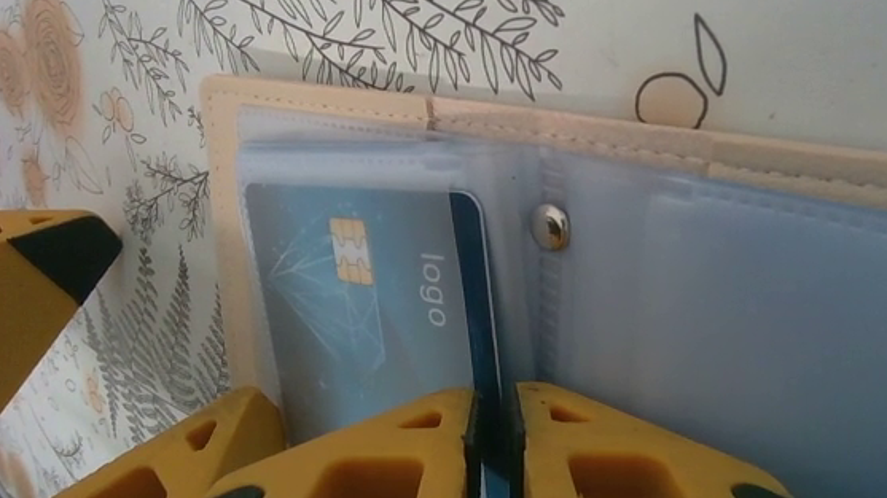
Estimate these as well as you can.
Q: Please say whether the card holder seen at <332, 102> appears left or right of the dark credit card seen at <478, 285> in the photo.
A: left
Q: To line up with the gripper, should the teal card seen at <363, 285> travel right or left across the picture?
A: right
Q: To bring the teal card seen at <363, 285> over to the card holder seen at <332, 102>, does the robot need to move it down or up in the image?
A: up
